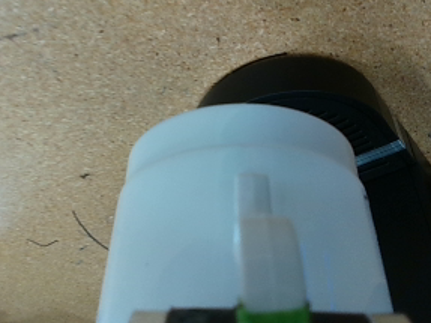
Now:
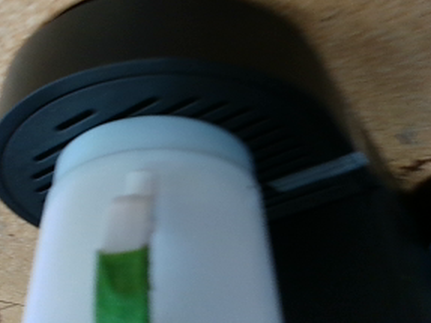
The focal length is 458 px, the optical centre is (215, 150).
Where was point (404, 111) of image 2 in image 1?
[429, 119]
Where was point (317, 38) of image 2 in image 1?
[372, 76]
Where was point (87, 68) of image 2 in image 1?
[259, 96]
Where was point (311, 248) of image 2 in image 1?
[371, 202]
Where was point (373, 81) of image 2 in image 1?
[407, 100]
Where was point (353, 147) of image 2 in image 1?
[398, 137]
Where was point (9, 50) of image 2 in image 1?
[204, 88]
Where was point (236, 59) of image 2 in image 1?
[331, 90]
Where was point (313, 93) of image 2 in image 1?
[371, 106]
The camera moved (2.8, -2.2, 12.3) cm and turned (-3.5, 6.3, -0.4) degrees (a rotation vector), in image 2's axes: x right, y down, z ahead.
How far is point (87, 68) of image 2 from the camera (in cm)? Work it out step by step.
Same point in image 1: (259, 96)
Lens distortion: small
With the camera's turn undone = (259, 96) rotated by (3.5, -6.3, 0.4) degrees = (209, 68)
Parallax in x = 209 − 87 = 122 px
Pixels from centre = 209 − 215 = -6 px
Depth = (focal length × move right − pixels from centre × move ahead) ÷ parallax = (458 × 2.8 − (-6) × 12.3) ÷ 122 = (1282.4 − (-73.8)) ÷ 122 = 1356.2 ÷ 122 = 11.1 cm
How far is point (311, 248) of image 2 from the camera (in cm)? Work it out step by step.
Same point in image 1: (371, 202)
Lens distortion: small
With the camera's turn undone = (371, 202) rotated by (3.5, -6.3, 0.4) degrees = (316, 174)
Parallax in y = 174 − 248 = -74 px
Pixels from centre = 174 − 150 = 24 px
Depth = (focal length × move down − pixels from centre × move ahead) ÷ parallax = (458 × (-2.2) − 24 × 12.3) ÷ (-74) = (-1007.6 − 295.2) ÷ (-74) = -1302.8 ÷ (-74) = 17.6 cm
